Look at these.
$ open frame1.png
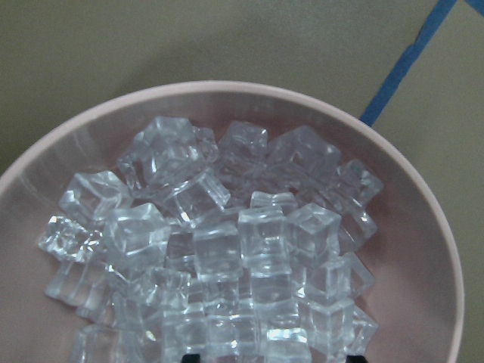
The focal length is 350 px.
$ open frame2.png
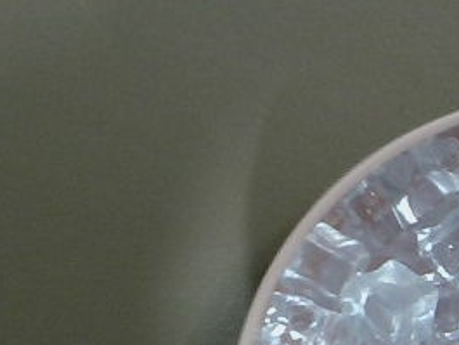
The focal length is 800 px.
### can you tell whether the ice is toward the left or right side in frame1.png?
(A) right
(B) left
B

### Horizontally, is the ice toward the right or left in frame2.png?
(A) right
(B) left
A

